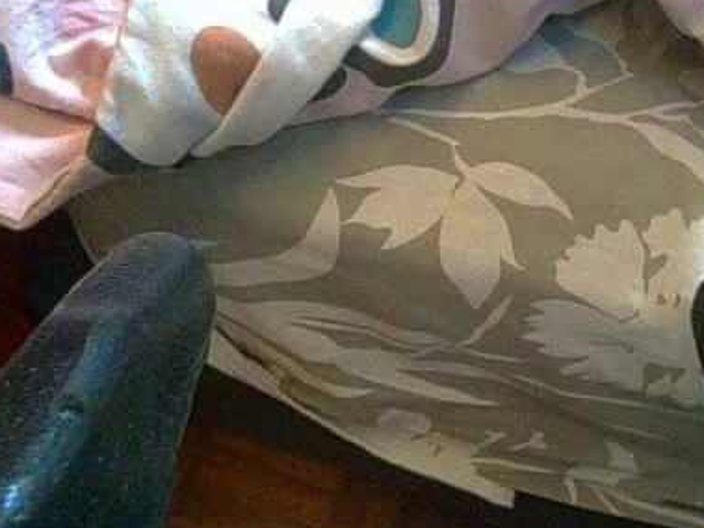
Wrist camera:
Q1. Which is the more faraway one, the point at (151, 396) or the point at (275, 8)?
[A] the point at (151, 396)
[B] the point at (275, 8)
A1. [B] the point at (275, 8)

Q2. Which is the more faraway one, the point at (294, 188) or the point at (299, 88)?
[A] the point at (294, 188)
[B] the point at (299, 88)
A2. [A] the point at (294, 188)

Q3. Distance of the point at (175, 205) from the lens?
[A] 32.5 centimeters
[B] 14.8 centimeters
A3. [A] 32.5 centimeters

